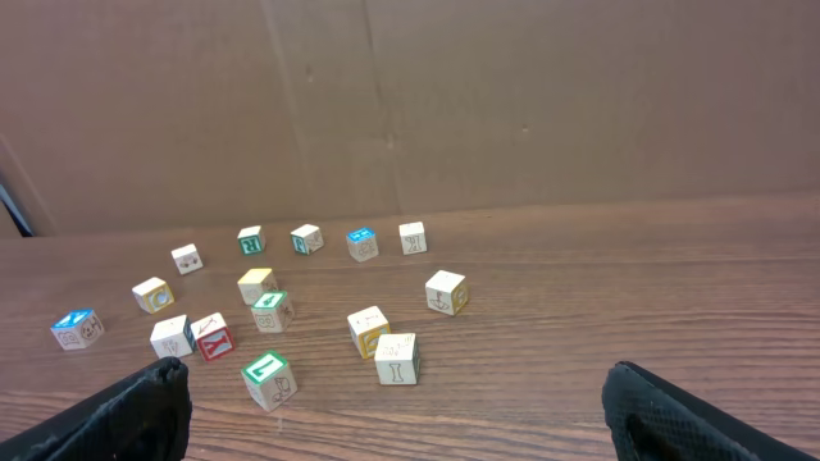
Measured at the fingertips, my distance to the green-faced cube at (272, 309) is three hundred fifty-two millimetres.
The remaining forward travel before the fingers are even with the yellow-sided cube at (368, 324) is two hundred twenty-eight millimetres.
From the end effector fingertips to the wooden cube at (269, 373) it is two hundred seventy-three millimetres.
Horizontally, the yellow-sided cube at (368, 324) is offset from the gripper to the left.
